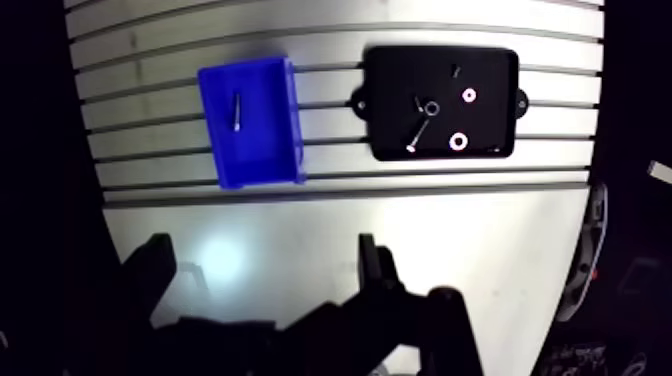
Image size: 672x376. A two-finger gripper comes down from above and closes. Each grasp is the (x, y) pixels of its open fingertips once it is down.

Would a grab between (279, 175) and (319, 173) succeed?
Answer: No

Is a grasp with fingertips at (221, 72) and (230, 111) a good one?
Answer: No

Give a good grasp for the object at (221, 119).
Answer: [[278, 113], [307, 116]]

